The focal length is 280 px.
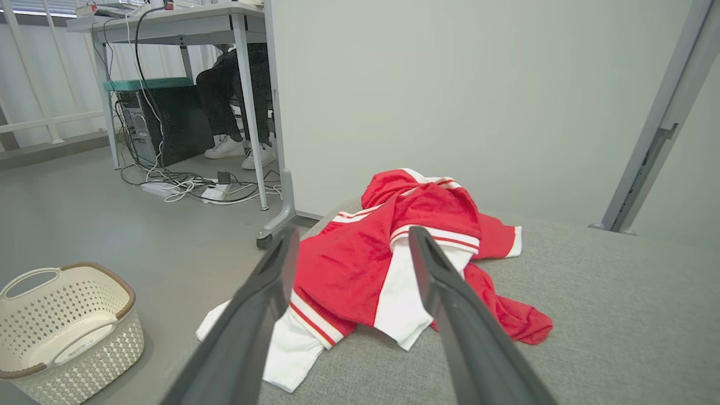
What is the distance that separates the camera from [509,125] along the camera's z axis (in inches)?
27.79

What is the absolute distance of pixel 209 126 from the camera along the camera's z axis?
216.1cm

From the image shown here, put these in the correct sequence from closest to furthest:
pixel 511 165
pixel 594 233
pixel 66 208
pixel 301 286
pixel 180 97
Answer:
pixel 301 286, pixel 594 233, pixel 511 165, pixel 66 208, pixel 180 97

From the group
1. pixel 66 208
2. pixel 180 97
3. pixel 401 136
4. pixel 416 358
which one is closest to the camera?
pixel 416 358

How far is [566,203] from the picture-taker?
730 mm

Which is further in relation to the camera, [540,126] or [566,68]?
[540,126]

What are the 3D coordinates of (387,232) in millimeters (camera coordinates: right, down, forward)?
(28, 16, 279)

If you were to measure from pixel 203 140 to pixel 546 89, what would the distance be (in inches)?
89.65

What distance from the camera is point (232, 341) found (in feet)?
0.204

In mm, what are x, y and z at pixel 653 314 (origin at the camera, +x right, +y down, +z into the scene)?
(285, 95, 252)

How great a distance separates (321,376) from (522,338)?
0.171m

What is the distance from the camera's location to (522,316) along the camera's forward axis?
0.235 meters

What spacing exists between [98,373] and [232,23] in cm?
118.4

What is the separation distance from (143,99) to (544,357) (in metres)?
2.273

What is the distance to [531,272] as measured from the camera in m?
0.311

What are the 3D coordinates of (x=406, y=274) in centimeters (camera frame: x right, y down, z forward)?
(4.3, 5.4, 25.8)

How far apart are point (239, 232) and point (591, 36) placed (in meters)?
1.285

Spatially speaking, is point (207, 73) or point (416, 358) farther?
point (207, 73)

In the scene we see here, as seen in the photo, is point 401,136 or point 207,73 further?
point 207,73

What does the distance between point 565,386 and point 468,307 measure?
8.19 inches

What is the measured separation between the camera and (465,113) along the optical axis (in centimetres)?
73.7

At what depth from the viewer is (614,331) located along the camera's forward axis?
9.32 inches

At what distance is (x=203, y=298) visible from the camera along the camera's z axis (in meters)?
0.843
